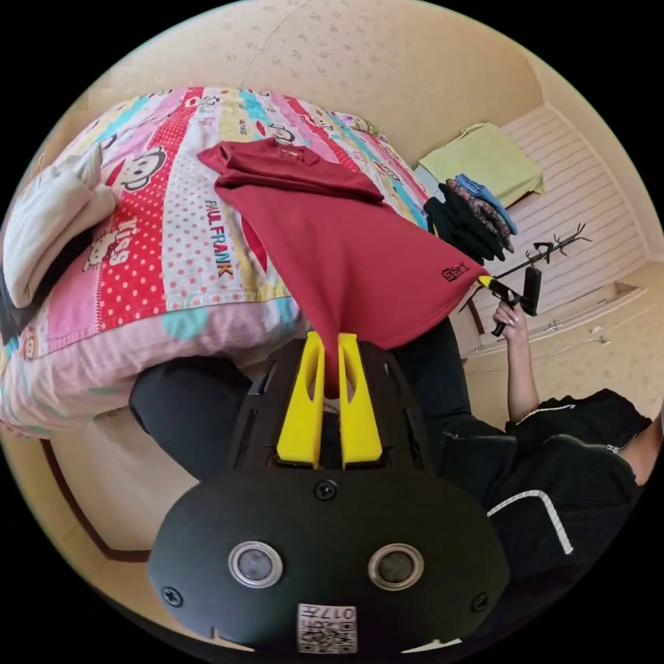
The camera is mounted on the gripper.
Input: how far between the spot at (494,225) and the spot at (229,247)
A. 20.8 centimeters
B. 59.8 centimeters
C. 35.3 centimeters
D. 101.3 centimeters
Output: D
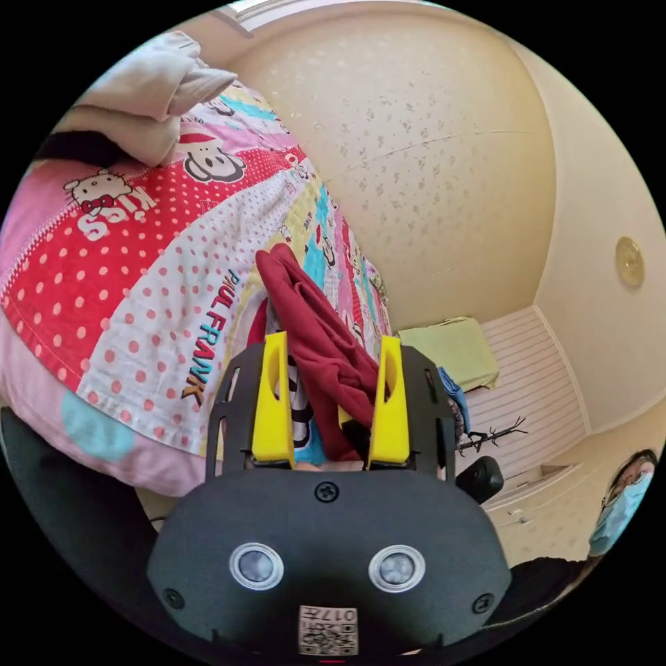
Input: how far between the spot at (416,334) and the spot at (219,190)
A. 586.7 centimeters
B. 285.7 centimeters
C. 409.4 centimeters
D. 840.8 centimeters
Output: B
